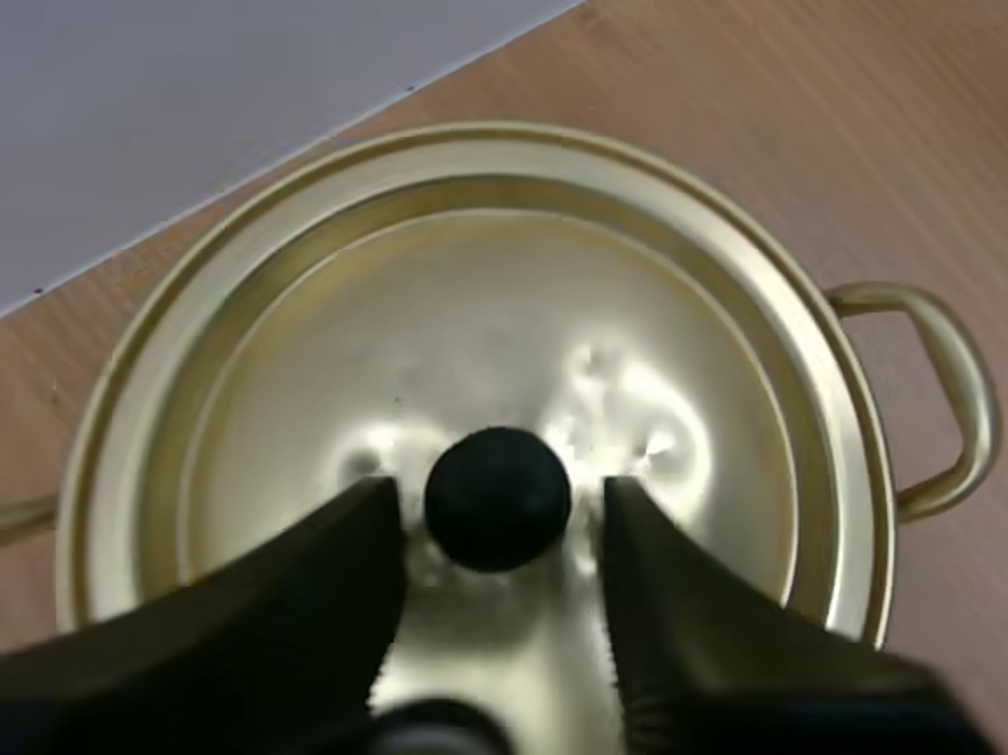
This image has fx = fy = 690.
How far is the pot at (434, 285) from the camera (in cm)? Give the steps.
True size ≈ 16.5 cm
Edges: (128, 329), (894, 530)
Size in pixels = sqrt((894 - 128)^2 + (530 - 329)^2) = 792 px
Distance from the camera = focal length * true size / size in pixels = 690 * 16.5 / 792 = 14.4 cm
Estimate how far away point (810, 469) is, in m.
0.148
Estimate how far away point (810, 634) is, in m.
0.065
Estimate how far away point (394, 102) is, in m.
0.239
